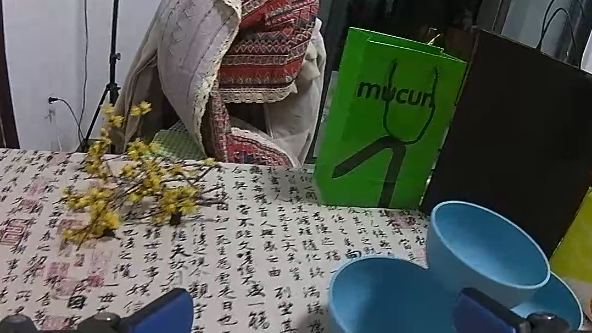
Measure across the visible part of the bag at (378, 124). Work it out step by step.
Real span ≈ 19.3 cm
Edges: (329, 111), (441, 141)
Apparent span = sqrt((441 - 329)^2 + (141 - 111)^2) = 116 px
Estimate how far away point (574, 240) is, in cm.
60.4
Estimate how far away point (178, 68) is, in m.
0.993
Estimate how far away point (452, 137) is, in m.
0.658
